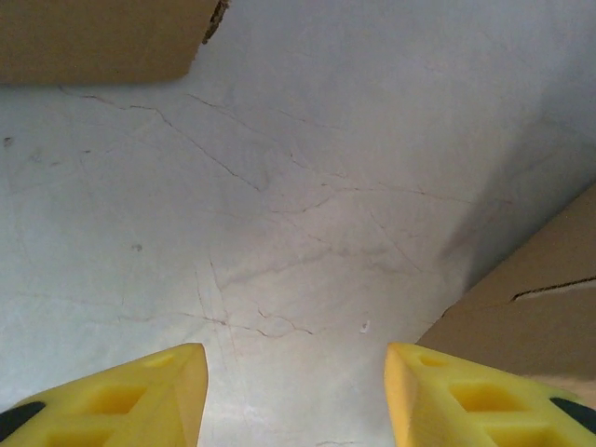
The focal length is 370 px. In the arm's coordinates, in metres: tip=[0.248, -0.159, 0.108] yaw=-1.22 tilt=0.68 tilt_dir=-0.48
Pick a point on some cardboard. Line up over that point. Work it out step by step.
Cardboard: at (54, 41)
Going straight down, the gripper lands at: (196, 297)
Error right in the picture ≈ -0.053 m
Error up in the picture ≈ 0.092 m
Picture right, in the arm's axes = (cos(yaw), sin(yaw)) = (cos(-1.22), sin(-1.22)) = (0.344, -0.939)
Picture up, in the arm's axes = (-sin(yaw), cos(yaw)) = (0.939, 0.344)
Move = error right × picture right + error up × picture up = -0.053 × (0.344, -0.939) + 0.092 × (0.939, 0.344) = (0.068, 0.081) m
New position = tip + move = (0.248, -0.159) + (0.068, 0.081) = (0.316, -0.078) m
Length of the move = √(0.068² + 0.081²) = 0.106 m
Already lined up (within 0.02 m)? 0.106 ≥ 0.02, so no
